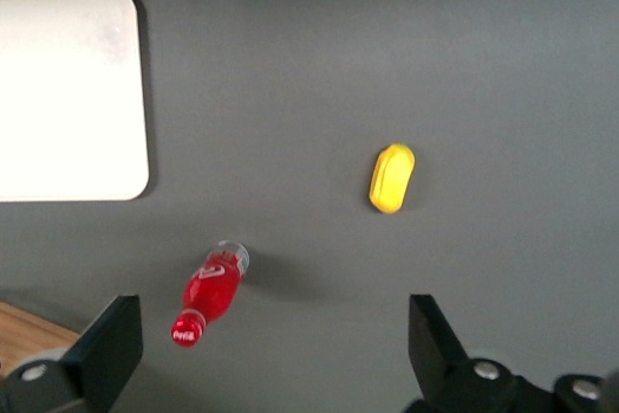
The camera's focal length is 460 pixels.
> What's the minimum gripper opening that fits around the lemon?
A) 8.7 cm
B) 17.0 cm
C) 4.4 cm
C
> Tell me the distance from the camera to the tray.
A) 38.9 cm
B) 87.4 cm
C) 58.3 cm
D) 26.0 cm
C
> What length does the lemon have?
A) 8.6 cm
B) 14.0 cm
A
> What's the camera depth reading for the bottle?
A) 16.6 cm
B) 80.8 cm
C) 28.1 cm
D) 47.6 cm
D
